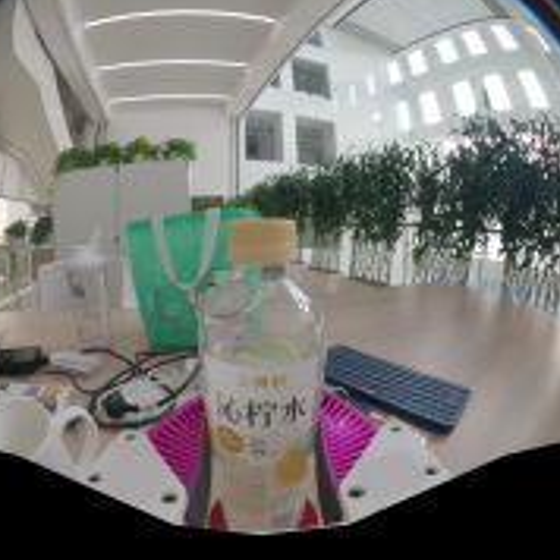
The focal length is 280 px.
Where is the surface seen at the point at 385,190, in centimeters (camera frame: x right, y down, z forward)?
(110.0, -92.5, 260.0)

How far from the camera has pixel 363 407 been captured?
12.36 inches

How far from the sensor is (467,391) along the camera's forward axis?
302 millimetres

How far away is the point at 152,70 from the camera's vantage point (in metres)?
5.503

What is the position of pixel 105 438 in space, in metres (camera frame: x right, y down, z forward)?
(-0.196, 0.182, 0.226)

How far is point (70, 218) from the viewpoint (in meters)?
2.216

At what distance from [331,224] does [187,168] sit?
1.937 metres

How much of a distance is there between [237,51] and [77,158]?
6034 millimetres

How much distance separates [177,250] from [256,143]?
31.255 feet

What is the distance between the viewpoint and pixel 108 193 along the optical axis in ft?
7.696

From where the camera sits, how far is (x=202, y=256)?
0.470m

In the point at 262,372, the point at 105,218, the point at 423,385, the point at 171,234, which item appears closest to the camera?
the point at 262,372

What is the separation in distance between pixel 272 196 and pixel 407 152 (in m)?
2.597

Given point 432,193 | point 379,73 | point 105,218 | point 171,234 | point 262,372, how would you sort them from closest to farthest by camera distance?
point 262,372
point 171,234
point 432,193
point 105,218
point 379,73

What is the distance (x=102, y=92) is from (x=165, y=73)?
79.69 inches

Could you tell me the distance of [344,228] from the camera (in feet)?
10.970

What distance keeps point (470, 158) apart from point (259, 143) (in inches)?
327.43

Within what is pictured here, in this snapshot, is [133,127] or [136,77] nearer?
[136,77]

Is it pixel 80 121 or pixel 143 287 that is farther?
pixel 80 121

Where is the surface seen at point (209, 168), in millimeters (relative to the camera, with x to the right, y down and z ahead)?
(-2282, -3702, 8356)

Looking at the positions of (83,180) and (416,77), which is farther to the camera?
(416,77)

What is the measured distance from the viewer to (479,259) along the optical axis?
1.927 metres

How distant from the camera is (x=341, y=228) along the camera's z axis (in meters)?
3.395
